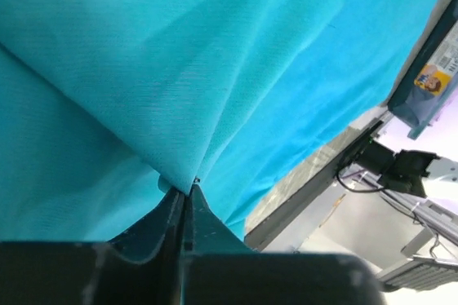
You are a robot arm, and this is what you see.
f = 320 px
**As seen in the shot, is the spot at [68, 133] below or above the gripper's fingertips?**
above

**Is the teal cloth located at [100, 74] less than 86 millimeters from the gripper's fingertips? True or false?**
true

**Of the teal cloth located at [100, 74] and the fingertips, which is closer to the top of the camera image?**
the teal cloth located at [100, 74]

